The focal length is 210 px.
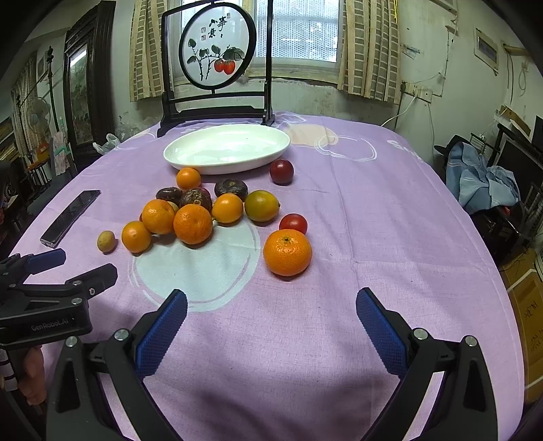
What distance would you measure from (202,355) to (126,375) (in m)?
0.110

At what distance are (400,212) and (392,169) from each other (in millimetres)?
155

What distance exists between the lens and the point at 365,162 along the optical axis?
384mm

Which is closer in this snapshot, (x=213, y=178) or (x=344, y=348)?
(x=344, y=348)

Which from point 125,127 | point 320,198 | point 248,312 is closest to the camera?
point 248,312

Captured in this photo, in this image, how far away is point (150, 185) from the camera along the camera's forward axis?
320 mm

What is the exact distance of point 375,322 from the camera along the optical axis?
0.277ft

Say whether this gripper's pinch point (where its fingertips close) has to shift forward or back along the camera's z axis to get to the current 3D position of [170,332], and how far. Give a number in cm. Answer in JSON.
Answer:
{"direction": "back", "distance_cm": 4.7}

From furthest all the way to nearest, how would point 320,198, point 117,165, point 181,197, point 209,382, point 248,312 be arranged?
point 117,165 > point 320,198 > point 181,197 > point 248,312 > point 209,382

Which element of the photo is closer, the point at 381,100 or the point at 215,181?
the point at 215,181

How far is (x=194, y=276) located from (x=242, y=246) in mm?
62

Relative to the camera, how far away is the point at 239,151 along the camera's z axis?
0.411 meters

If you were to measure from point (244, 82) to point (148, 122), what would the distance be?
2.504ft

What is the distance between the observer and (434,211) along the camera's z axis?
0.910 feet

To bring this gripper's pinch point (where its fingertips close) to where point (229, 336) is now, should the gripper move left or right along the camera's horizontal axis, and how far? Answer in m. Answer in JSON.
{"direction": "left", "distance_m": 0.037}

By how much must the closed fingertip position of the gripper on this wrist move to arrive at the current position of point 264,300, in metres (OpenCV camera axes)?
(-0.009, 0.025, 0.051)

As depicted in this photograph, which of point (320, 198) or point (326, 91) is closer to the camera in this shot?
point (320, 198)

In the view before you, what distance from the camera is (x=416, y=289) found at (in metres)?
0.175

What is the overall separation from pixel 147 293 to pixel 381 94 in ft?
3.814

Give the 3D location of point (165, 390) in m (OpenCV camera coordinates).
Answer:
(-0.083, 0.123, 0.111)

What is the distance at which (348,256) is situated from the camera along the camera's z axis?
215 mm

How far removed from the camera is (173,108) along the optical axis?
567 mm

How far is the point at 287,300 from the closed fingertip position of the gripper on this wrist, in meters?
0.057

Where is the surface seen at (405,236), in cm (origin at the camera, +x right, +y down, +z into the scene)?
(17.3, 0.7, 23.3)

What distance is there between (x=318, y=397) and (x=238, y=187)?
0.255 metres

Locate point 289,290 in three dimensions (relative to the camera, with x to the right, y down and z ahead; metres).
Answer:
(0.016, 0.054, 0.187)

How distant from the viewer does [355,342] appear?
14.6cm
